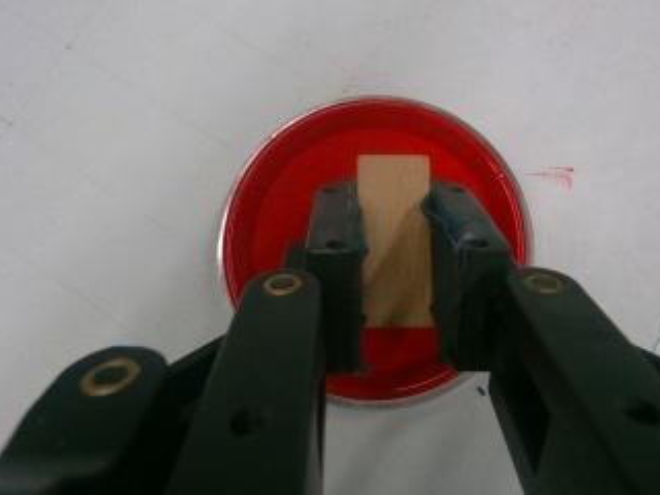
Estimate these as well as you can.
In this image, the depth of the small wooden block @ [394, 221] is roughly 3.9 inches.
Pixel [295, 104] is at a depth of 5.3 inches.
The scene depth at pixel [440, 258] is 3.6 inches.
Between pixel [54, 467] and pixel [186, 110], the one closer to the camera is pixel [54, 467].
The camera sees pixel [475, 413] at a depth of 4.6 inches.
Seen from the camera, pixel [376, 104] lies at a depth of 4.5 inches.
